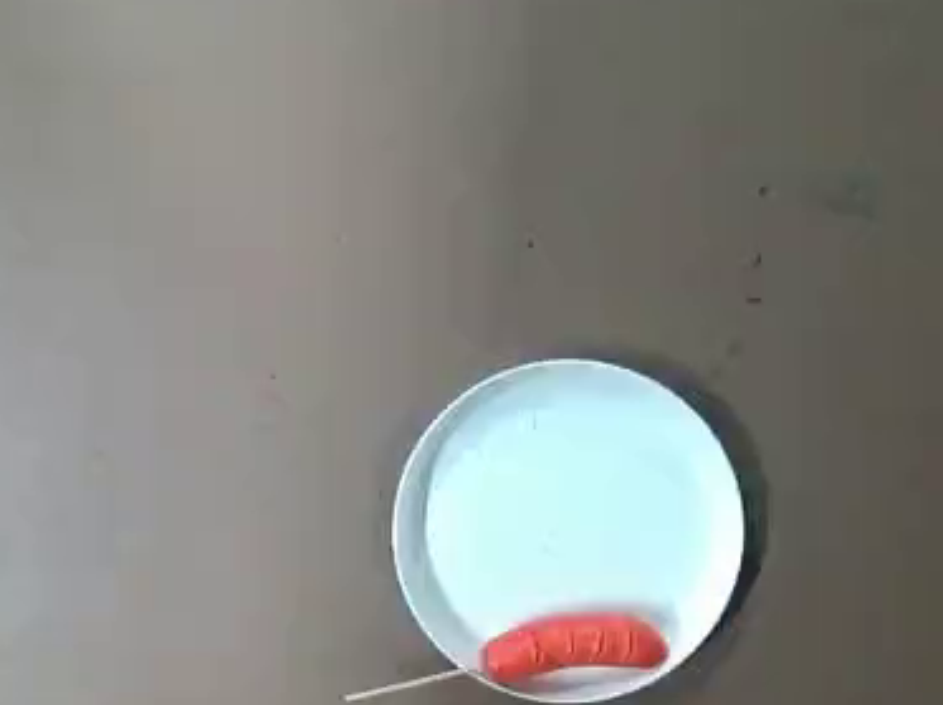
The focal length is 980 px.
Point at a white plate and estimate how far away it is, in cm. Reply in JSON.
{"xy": [570, 488], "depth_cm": 52.7}
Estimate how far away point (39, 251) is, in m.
0.536
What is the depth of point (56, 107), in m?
0.525
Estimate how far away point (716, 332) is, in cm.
51.3
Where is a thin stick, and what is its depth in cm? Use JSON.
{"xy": [451, 673], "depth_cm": 54.3}
